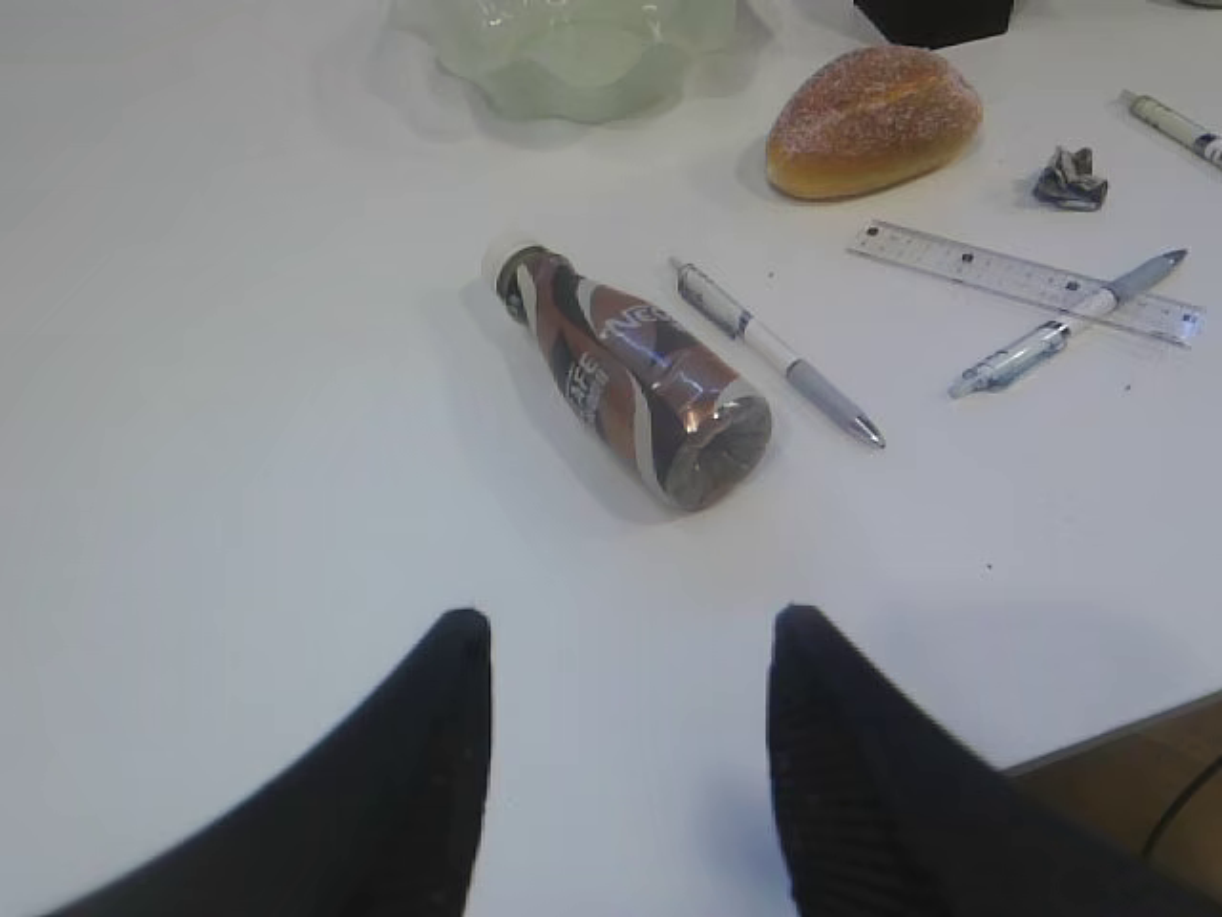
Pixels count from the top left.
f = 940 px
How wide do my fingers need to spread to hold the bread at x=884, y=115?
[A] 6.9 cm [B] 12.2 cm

[A] 6.9 cm

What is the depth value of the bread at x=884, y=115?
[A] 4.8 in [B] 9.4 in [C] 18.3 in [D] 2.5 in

[C] 18.3 in

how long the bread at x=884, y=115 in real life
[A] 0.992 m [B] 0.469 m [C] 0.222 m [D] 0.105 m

[D] 0.105 m

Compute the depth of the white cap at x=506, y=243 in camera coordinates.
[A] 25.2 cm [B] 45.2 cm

[B] 45.2 cm

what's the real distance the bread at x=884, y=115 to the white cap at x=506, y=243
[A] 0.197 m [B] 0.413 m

[A] 0.197 m

